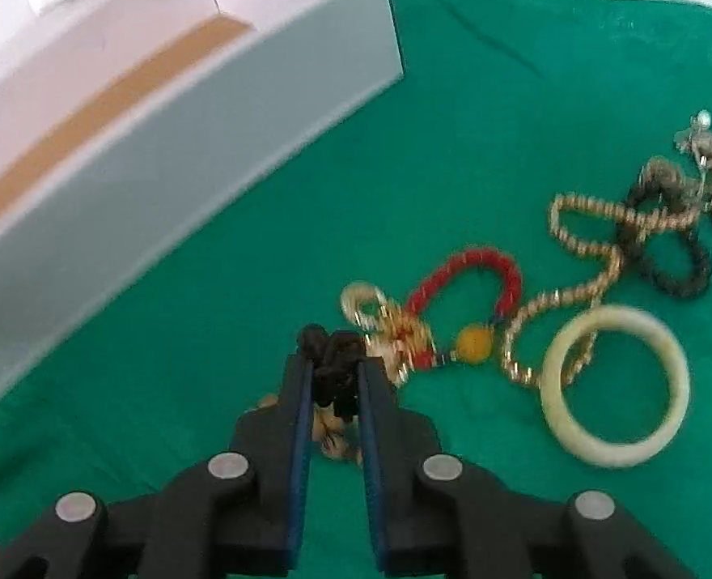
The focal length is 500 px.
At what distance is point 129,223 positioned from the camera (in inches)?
11.76

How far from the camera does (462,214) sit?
278 millimetres

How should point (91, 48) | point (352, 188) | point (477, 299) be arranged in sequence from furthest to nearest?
point (91, 48)
point (352, 188)
point (477, 299)

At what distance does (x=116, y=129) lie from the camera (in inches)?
10.16

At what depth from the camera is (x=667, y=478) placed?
183mm

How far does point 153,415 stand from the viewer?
0.25m

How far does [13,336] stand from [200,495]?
30.2cm

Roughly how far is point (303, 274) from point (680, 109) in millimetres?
285

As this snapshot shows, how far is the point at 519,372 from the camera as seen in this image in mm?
226

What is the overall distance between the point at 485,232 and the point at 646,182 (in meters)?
0.11

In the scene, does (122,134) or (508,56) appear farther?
(508,56)

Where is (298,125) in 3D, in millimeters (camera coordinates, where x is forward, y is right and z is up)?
(329, -39, 112)

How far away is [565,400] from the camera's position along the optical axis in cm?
21.7

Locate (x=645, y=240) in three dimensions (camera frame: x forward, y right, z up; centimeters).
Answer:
(24.3, 16.0, 2.3)

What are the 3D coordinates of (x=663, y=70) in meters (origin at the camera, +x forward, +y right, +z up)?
(0.306, 0.242, 0.161)

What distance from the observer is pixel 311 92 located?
0.32 metres

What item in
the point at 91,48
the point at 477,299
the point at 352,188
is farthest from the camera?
the point at 91,48

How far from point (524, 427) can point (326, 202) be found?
0.17 metres

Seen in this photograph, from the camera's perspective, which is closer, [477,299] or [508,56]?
[477,299]

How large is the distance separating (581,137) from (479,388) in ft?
0.58

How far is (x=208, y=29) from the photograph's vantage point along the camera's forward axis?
489mm

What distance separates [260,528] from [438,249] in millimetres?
216
